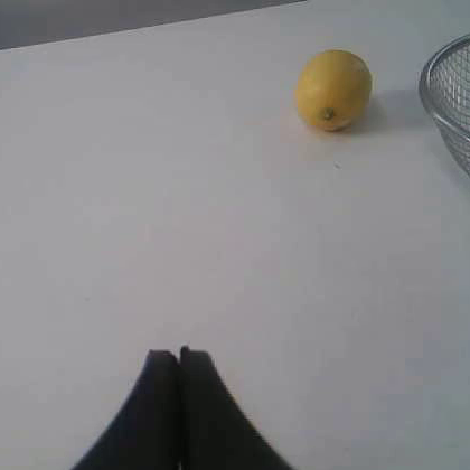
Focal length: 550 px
The lemon is approximately 53 millimeters in width.
